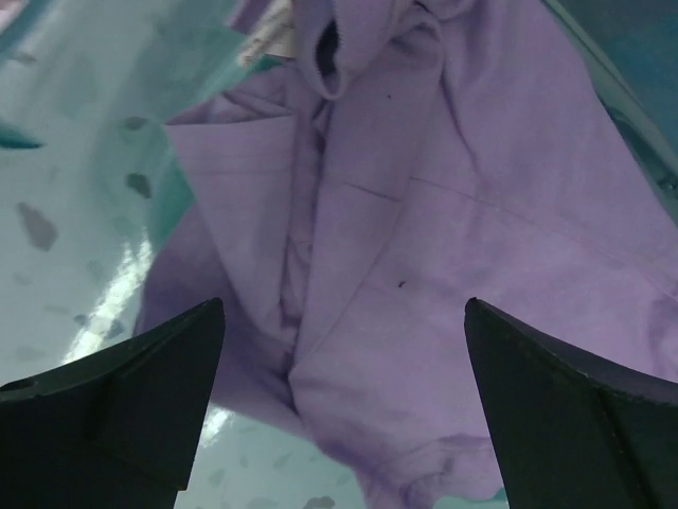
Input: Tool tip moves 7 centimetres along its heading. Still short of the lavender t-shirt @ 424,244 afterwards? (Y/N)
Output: N
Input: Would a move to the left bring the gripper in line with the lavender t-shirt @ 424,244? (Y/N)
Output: N
